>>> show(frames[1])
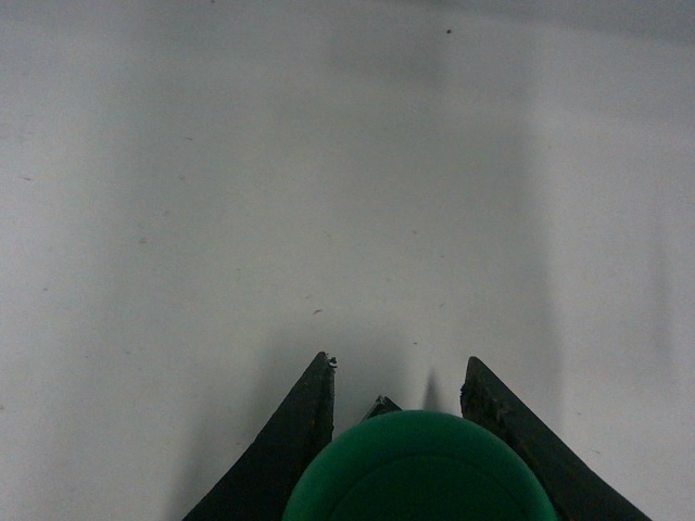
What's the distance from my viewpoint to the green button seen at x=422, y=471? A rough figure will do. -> I'd say 7 centimeters.
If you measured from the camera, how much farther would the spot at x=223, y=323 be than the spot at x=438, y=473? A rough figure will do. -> Close to 7 centimeters.
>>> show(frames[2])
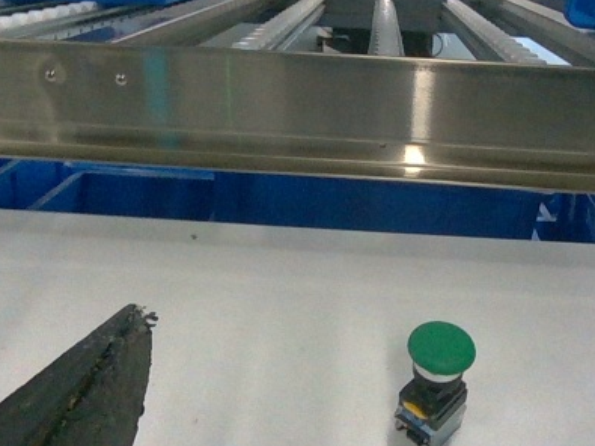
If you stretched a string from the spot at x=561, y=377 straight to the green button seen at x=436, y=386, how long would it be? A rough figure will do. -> About 13 centimeters apart.
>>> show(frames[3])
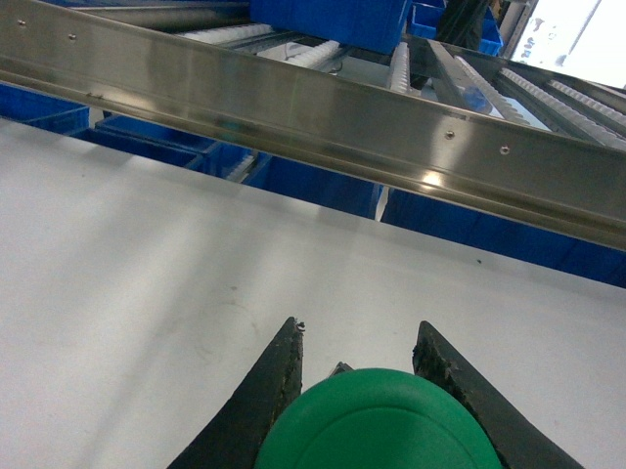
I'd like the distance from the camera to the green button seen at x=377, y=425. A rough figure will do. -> It's 6 centimeters away.
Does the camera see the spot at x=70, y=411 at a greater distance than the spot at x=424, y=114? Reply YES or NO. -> NO
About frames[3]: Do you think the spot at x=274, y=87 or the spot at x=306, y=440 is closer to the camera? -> The spot at x=306, y=440 sits closer.
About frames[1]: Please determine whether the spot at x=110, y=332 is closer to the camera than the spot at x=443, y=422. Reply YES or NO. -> NO
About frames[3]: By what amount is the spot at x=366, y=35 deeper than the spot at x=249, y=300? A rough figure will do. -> 44 centimeters more distance.
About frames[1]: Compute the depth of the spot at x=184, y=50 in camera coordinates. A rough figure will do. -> 16 centimeters from the camera.
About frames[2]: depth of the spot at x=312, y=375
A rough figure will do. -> Close to 42 centimeters.
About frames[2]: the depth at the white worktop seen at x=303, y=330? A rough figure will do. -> I'd say 46 centimeters.
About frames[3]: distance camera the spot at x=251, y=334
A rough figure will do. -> The camera is 36 centimeters from the spot at x=251, y=334.
